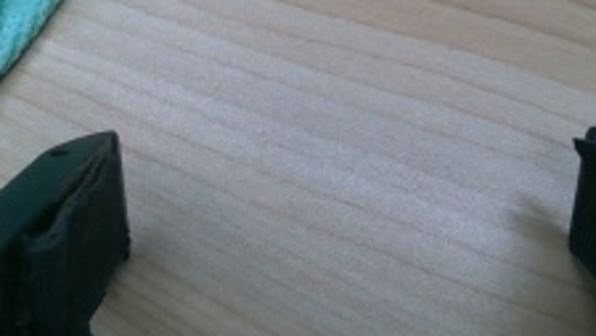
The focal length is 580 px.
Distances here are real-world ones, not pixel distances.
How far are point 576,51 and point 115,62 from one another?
0.10 m

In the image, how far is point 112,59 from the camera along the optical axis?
0.12 meters

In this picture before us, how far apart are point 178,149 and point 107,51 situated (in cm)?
2.9

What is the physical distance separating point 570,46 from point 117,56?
9.6 cm

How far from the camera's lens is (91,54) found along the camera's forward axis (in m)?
0.12

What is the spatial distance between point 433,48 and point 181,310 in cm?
7.2

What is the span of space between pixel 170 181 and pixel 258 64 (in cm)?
3.0

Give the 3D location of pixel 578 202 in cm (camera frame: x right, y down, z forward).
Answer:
(4.4, 0.5, 9.0)

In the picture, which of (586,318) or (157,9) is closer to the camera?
(586,318)

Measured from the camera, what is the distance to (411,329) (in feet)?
0.32

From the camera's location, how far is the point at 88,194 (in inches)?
2.96

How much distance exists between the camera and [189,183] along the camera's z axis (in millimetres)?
108

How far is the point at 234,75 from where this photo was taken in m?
0.12

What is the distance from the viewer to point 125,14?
0.408 ft

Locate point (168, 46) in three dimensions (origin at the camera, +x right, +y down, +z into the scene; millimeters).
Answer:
(-28, -26, 121)

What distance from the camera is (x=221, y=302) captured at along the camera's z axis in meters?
0.10

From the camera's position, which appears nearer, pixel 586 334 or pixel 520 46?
pixel 586 334

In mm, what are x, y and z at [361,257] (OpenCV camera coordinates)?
(11, 16, 102)

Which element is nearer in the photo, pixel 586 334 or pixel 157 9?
pixel 586 334

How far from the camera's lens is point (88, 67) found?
0.12 meters

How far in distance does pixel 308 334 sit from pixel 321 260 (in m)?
0.01
